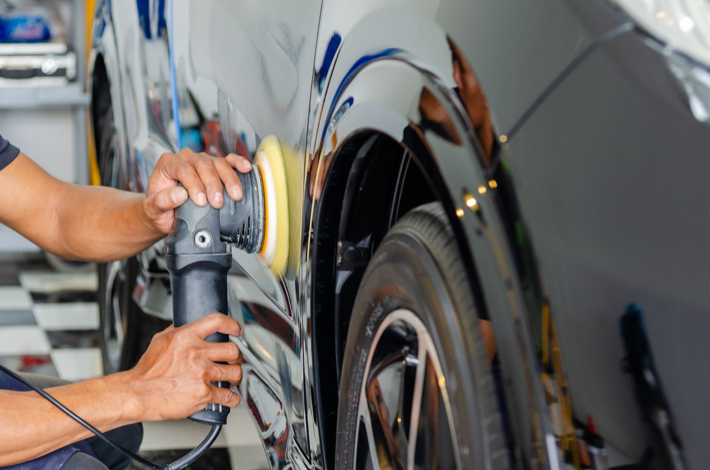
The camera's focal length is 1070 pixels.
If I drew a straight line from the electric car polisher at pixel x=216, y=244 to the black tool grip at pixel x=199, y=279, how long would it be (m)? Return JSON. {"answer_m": 0.050}
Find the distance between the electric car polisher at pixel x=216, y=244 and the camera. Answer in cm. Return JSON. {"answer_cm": 126.5}
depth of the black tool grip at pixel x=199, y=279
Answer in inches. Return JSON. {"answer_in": 50.4}
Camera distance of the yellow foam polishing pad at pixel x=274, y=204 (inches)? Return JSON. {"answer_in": 50.7}
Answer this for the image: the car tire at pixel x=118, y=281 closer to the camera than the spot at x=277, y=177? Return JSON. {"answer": false}
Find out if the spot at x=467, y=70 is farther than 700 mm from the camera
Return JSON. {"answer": true}
